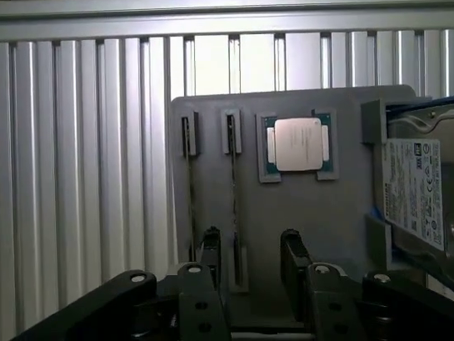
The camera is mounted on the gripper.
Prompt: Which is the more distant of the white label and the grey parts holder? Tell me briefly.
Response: The grey parts holder is further away.

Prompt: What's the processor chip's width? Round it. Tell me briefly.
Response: roughly 4 cm

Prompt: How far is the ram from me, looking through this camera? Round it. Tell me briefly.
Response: Roughly 28 cm.

